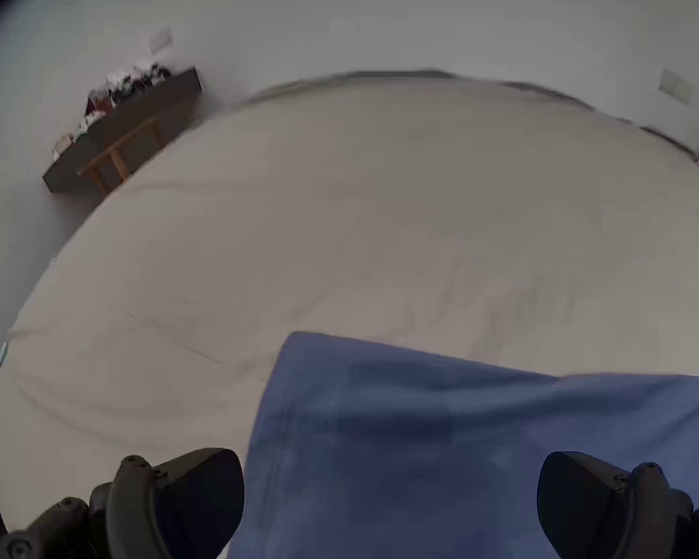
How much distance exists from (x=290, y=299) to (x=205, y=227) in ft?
0.521

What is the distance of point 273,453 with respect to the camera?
0.117 meters

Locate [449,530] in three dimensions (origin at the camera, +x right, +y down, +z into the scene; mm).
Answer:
(38, 104, 80)

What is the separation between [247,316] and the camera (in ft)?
0.590

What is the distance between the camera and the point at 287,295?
0.185 m

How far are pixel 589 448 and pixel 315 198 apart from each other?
0.913 ft

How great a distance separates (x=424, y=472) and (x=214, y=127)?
82.6 cm

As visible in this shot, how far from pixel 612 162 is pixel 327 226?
16.12 inches

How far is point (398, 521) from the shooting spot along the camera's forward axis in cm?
8.7

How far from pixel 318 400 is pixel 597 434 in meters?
0.146

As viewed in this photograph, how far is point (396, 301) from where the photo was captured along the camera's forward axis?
0.165 meters

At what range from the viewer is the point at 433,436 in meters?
0.110

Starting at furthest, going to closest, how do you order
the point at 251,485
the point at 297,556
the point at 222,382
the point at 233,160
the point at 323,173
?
the point at 233,160, the point at 323,173, the point at 222,382, the point at 251,485, the point at 297,556

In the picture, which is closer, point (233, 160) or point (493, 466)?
point (493, 466)

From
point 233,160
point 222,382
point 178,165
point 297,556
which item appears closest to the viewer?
point 297,556

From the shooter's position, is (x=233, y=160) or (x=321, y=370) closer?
(x=321, y=370)

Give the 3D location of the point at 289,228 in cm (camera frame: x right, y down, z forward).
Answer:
(-5.1, -4.4, 23.6)

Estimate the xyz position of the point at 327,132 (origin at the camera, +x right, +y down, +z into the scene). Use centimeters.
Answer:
(-3.8, -22.0, 39.0)

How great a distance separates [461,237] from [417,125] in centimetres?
25.6

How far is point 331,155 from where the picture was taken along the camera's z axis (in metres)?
0.324

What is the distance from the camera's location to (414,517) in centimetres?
8.7

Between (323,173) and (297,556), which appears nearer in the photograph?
(297,556)

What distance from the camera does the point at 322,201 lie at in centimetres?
25.5
